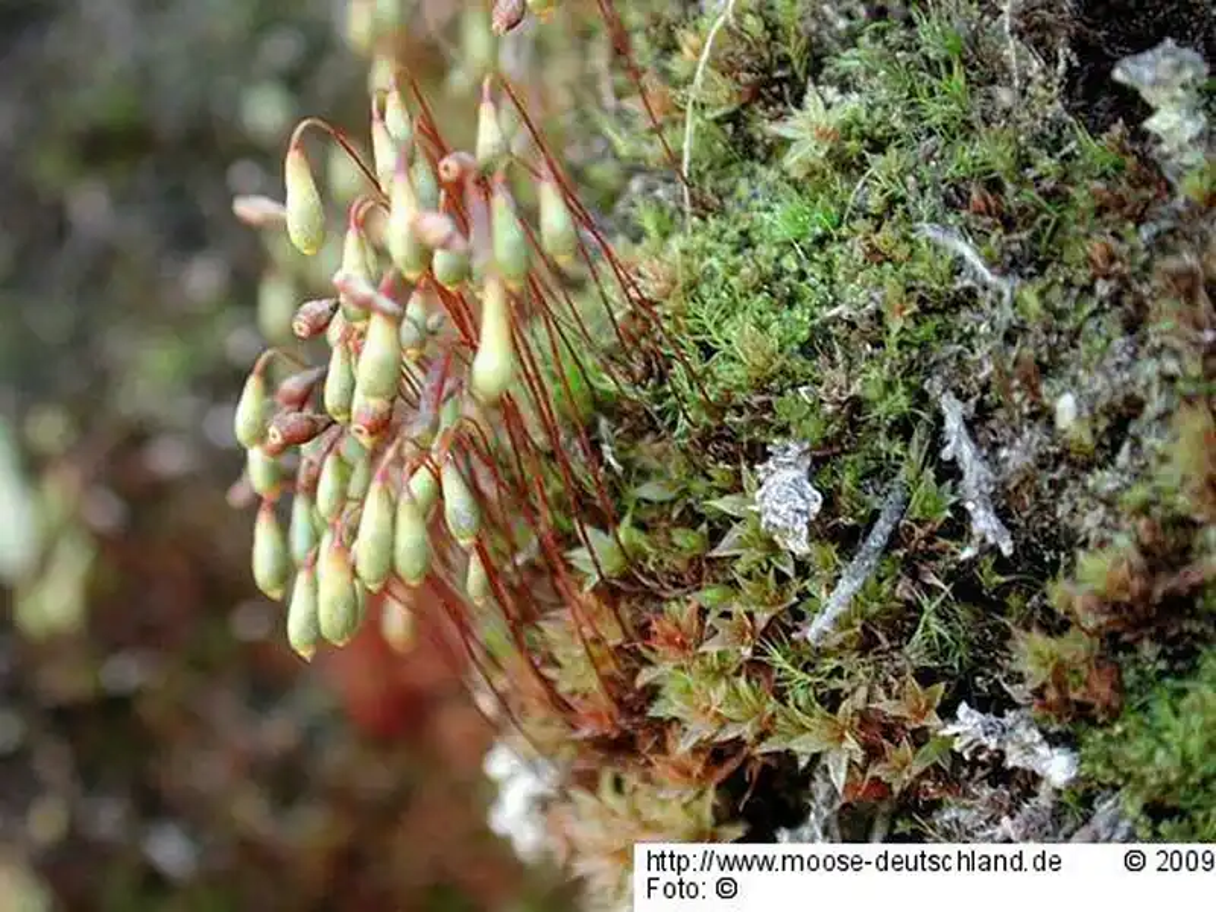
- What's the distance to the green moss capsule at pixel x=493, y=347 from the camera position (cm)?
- 4.9 centimeters
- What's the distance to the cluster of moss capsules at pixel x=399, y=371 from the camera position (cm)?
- 5.0 centimeters
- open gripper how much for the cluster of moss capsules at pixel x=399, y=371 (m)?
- 0.007 meters
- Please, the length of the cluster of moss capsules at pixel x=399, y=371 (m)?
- 0.014 meters
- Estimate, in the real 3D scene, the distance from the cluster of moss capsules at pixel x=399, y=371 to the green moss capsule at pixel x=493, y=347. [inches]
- 0.1 inches
